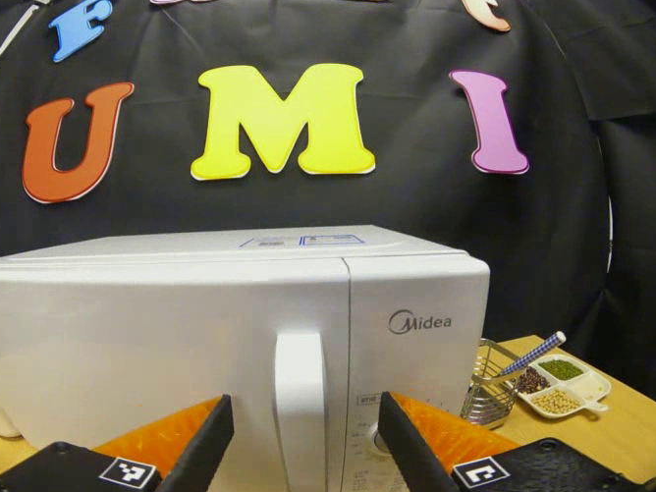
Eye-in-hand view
Query: How far off is the point at column 307, row 305 from whoever took this picture? Report lengths in metres.
Result: 0.130 metres
Query: What distance is there between the point at column 415, row 112 and the point at column 124, row 114? Report lengths in metres.
Result: 0.599 metres
Query: What depth would a depth sensor at the camera report for the point at column 214, row 224? Report lengths in metres.
Result: 0.534 metres
Query: Compute the depth of the point at column 183, row 201 in camera coordinates. Report lengths in metres.
Result: 0.523 metres
Query: I'm wondering how far the point at column 214, row 224 is from the point at column 183, row 201. Report lengths in metres.
Result: 0.078 metres
